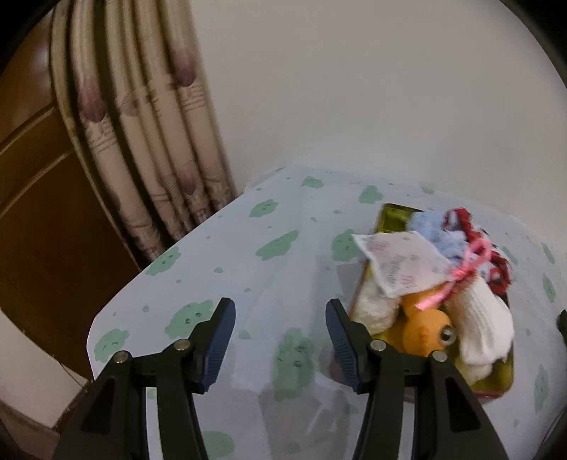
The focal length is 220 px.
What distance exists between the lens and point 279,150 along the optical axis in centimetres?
56.5

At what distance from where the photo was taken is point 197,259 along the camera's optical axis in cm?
30.9

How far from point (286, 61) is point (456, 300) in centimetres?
54.7

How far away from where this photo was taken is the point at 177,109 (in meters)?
0.512

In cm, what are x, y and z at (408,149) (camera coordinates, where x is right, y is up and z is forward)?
(27.0, 19.4, 37.1)

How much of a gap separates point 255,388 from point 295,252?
18.4 cm

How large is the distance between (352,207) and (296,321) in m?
0.241

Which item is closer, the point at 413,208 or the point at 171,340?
the point at 171,340

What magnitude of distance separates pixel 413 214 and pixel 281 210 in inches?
8.88

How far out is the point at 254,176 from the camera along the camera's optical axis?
67.6cm

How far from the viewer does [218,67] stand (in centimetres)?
46.7

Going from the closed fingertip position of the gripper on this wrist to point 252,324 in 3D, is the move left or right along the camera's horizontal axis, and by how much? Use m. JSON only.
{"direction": "left", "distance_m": 0.029}

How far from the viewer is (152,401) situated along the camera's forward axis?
146 mm

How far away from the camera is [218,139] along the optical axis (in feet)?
2.161

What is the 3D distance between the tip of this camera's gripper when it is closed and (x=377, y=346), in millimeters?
70

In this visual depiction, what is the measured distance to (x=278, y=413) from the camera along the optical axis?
5.61 inches

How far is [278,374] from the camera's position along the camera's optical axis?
17.2cm

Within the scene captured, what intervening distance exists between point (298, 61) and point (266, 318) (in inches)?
20.25

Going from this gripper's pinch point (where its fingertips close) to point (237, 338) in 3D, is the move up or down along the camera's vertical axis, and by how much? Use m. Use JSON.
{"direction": "down", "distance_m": 0.064}

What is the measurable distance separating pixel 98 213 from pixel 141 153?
0.199m

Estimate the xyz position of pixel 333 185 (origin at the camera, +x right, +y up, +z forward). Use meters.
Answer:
(0.113, 0.120, 0.442)

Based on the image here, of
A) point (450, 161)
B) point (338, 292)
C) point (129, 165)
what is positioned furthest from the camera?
point (129, 165)

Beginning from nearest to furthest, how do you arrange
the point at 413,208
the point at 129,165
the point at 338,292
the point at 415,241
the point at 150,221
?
the point at 415,241 < the point at 338,292 < the point at 413,208 < the point at 129,165 < the point at 150,221

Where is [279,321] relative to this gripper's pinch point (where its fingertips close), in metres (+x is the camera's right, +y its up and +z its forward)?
(0.000, -0.049, 0.087)

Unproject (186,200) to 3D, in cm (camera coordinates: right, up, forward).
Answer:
(-30.8, 13.6, 66.4)

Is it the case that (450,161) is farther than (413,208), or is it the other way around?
(450,161)
